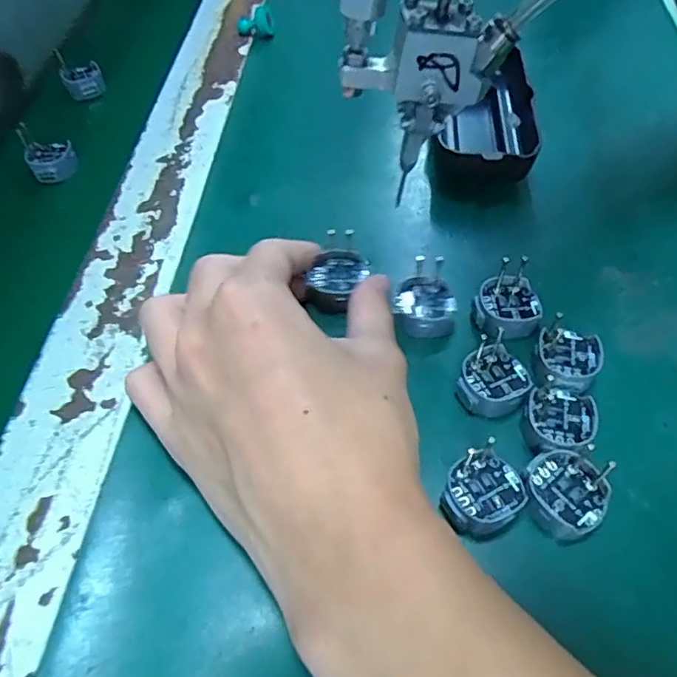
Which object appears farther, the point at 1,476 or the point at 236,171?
the point at 236,171

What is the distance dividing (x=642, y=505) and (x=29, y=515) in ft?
0.73

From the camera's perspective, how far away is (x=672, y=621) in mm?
181

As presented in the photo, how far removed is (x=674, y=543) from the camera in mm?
195

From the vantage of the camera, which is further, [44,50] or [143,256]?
[44,50]

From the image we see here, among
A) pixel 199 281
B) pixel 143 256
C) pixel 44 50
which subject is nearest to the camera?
pixel 199 281

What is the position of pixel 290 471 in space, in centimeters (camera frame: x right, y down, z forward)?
(-1.4, 3.8, 16.2)

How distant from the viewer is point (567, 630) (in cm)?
18.1

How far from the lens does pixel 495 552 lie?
195mm

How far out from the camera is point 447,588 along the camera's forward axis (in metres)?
0.14

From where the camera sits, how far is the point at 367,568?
14.7 centimetres

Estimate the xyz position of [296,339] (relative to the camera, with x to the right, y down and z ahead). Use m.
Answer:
(-0.013, 0.000, 0.177)

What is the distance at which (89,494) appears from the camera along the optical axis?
21.0cm

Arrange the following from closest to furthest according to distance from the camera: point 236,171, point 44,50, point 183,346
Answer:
point 183,346 → point 236,171 → point 44,50

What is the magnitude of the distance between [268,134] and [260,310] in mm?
203

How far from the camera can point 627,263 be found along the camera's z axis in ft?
0.88

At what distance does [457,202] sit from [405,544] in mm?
197

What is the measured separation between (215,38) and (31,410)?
0.30 meters

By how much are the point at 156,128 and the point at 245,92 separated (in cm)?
6.4

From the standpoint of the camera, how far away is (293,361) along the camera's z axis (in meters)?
0.17

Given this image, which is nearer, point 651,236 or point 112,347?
point 112,347

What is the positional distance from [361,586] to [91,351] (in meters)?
0.16

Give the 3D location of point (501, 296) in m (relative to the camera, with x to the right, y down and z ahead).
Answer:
(0.072, -0.018, 0.249)
